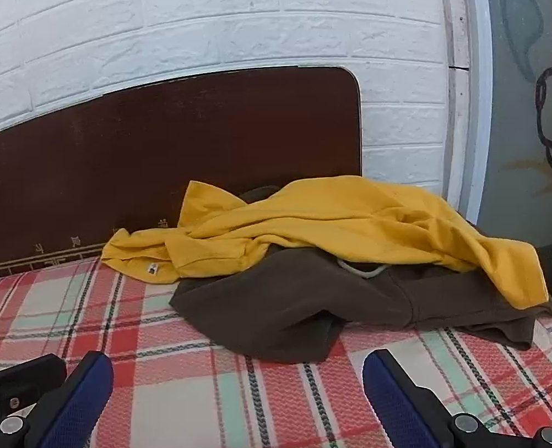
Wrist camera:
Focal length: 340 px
Input: How far away does the surface at (347, 437) sit from the point where this was shot in mm?
Output: The distance between the lens and the surface at (347, 437) is 218 mm.
Input: Guess how far the surface at (0, 215) is from the lens. Report lengths in mm.
Output: The range from the camera to the surface at (0, 215) is 380 mm.
Input: So is the surface at (50, 331) further from the camera than 210 mm, would you say? True or false?
Output: true
Input: i need the depth for the surface at (323, 229)
Report lengths in mm.
Output: The picture puts the surface at (323, 229) at a depth of 383 mm.
Input: For this image, determine the depth of the surface at (212, 112). Report lengths in mm.
Output: The distance from the camera to the surface at (212, 112) comes out to 449 mm.
